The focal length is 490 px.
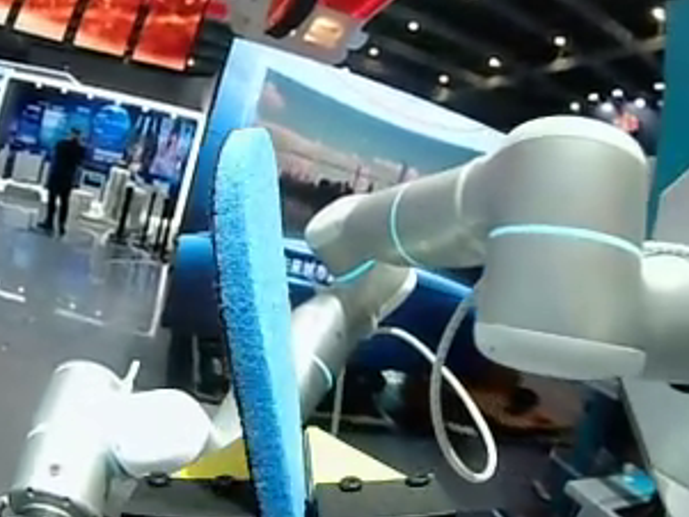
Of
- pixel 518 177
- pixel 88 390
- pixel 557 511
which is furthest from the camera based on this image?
pixel 557 511

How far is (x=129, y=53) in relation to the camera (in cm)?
621.4

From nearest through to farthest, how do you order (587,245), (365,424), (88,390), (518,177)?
1. (587,245)
2. (518,177)
3. (88,390)
4. (365,424)

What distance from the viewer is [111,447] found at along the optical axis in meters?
0.409

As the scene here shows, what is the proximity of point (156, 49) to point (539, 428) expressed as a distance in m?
6.840

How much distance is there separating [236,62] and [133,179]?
5.006m

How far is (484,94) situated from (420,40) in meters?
1.381

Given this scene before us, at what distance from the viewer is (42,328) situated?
8.997 ft

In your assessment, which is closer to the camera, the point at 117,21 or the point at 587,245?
the point at 587,245

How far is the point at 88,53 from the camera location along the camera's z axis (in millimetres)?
6027

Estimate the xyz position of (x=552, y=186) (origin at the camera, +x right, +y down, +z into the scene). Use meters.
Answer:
(0.136, -0.046, 0.294)

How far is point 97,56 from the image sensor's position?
607.4 cm

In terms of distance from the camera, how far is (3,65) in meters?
5.381

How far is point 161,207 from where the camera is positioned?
21.244 ft

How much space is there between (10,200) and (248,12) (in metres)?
4.407

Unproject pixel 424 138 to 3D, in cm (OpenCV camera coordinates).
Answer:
(40.6, -60.0, 236.4)

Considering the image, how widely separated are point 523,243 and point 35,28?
308.93 inches

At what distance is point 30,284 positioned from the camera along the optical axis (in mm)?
3455

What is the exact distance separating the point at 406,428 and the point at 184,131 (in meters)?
5.462

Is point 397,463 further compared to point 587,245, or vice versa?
point 397,463

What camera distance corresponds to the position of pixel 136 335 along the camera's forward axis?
3.276 metres

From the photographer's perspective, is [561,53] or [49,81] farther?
[561,53]

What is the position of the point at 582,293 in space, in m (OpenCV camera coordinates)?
(0.156, 0.023, 0.289)
